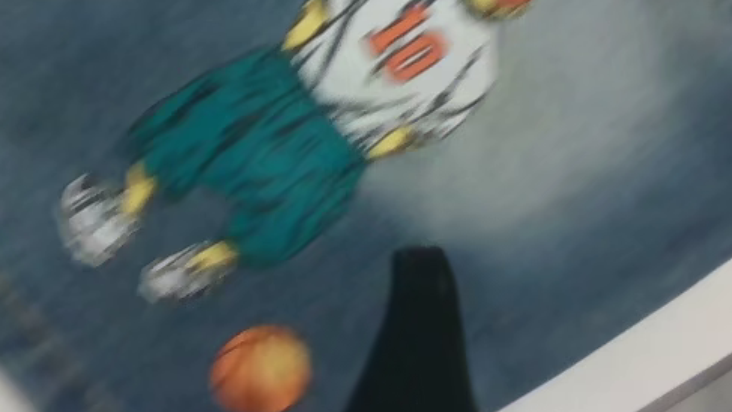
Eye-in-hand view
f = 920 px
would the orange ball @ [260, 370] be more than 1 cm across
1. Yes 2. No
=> 1
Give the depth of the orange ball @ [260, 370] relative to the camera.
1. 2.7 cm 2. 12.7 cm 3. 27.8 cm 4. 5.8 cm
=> 3
